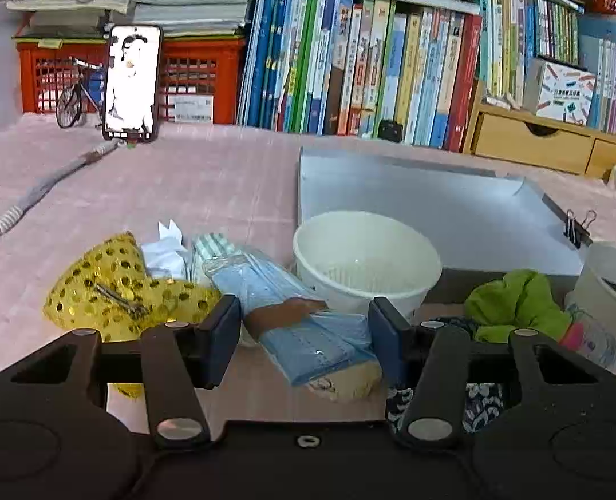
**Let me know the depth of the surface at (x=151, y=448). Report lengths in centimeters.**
about 5.8 centimeters

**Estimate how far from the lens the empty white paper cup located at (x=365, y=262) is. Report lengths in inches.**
about 9.5 inches

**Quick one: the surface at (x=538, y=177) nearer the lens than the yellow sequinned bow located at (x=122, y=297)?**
no

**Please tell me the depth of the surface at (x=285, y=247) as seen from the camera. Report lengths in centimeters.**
about 36.8 centimeters

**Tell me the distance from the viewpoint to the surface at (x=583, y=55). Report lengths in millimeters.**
about 608 millimeters

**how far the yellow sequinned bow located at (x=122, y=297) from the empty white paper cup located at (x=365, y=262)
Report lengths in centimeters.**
about 14.4 centimeters

